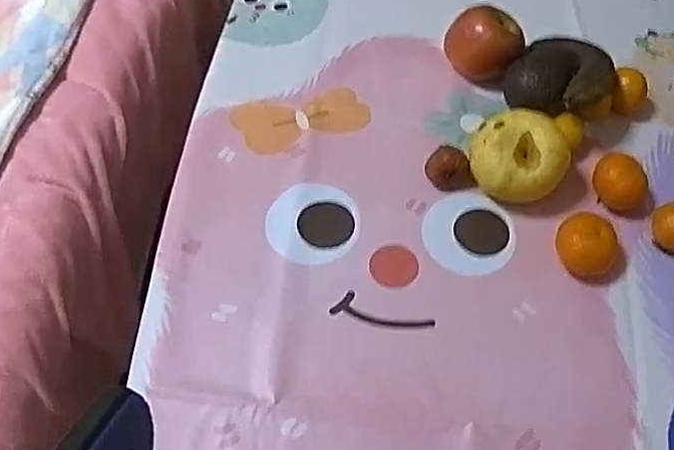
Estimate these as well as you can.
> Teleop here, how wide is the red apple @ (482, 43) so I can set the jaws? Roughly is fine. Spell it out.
Six centimetres
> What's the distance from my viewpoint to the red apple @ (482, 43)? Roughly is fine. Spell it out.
Forty-nine centimetres
